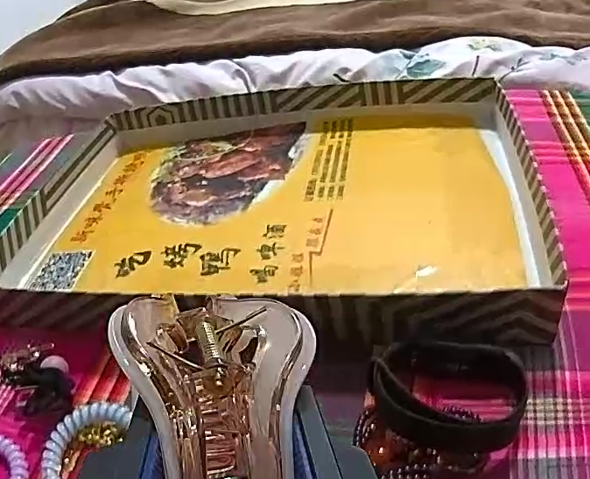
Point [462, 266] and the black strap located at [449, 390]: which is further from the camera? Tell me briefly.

Farther: point [462, 266]

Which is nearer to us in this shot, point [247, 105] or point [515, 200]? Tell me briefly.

The closer one is point [515, 200].

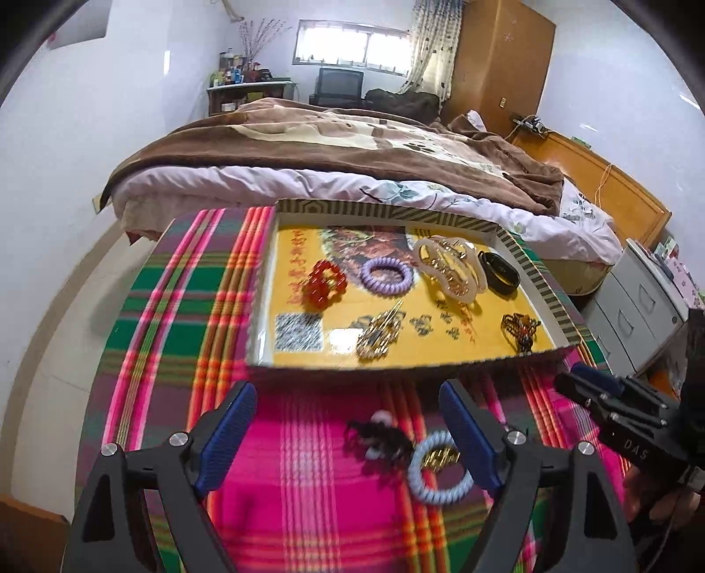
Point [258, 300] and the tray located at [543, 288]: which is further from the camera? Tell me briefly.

Farther: the tray located at [543, 288]

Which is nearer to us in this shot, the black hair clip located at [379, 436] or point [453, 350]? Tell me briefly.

The closer one is the black hair clip located at [379, 436].

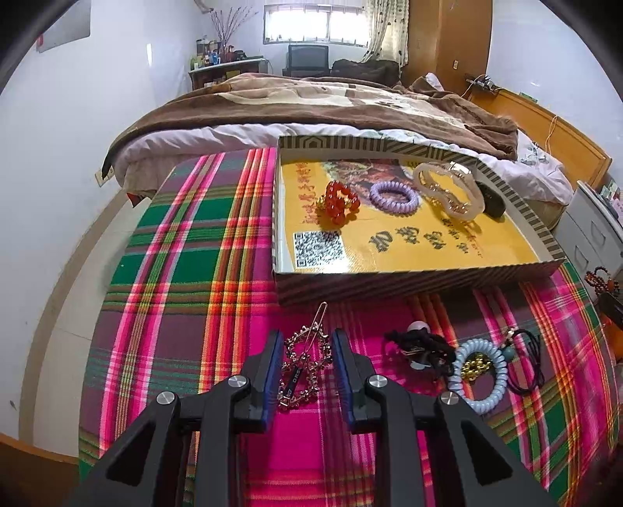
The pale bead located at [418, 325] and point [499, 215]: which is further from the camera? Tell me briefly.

Farther: point [499, 215]

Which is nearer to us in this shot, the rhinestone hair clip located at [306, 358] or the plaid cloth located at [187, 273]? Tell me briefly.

The closer one is the rhinestone hair clip.

